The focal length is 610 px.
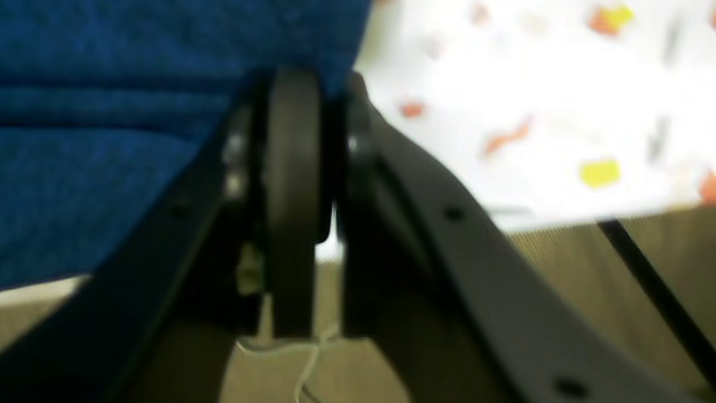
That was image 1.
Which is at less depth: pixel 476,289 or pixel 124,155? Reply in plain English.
Pixel 476,289 is closer to the camera.
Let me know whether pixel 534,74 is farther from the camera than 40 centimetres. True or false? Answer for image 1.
False.
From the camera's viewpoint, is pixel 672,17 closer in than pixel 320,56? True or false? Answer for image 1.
False.
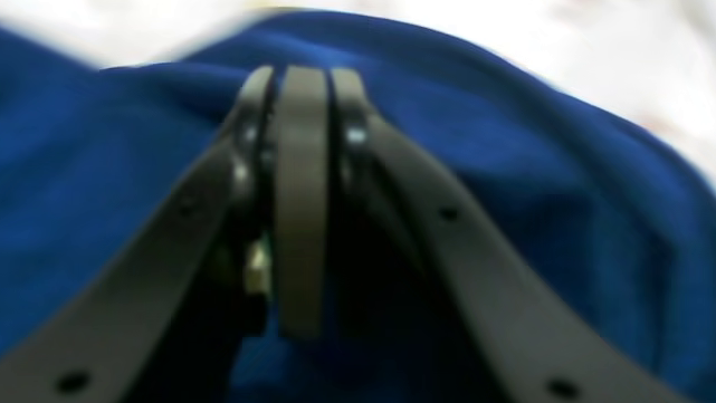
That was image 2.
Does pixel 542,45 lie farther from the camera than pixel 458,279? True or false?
True.
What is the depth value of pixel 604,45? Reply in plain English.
Somewhere near 15.7 centimetres.
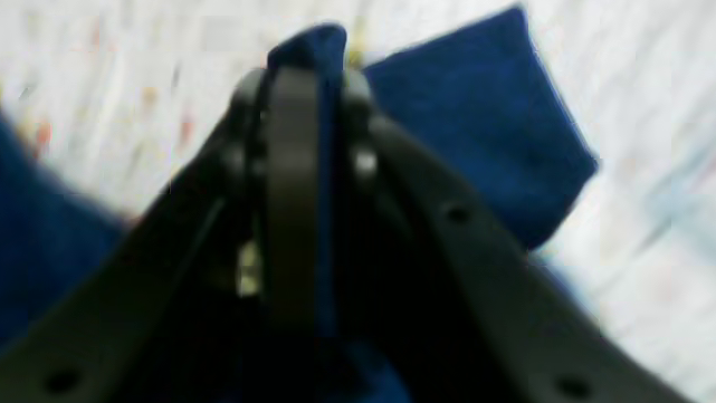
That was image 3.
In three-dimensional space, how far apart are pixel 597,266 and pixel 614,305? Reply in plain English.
Somewhere around 1.9 centimetres.
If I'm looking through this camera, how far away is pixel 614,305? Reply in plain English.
Around 30.0 centimetres.
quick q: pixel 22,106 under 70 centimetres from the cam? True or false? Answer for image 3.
True.
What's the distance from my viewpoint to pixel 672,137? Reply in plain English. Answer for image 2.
That's 15.8 centimetres.
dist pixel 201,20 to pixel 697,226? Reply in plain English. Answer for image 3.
I get 26.7 centimetres.
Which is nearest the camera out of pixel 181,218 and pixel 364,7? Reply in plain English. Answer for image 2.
pixel 181,218
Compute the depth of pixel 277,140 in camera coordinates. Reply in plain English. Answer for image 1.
9.5 centimetres or so.
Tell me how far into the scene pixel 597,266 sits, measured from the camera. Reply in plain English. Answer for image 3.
Estimated at 30.3 centimetres.
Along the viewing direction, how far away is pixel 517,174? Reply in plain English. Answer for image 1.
Pixel 517,174 sits about 18.9 centimetres away.
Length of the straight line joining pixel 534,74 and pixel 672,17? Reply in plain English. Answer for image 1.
Best guess: 4.0 centimetres.
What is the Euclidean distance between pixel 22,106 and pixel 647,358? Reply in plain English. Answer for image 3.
I get 32.6 centimetres.
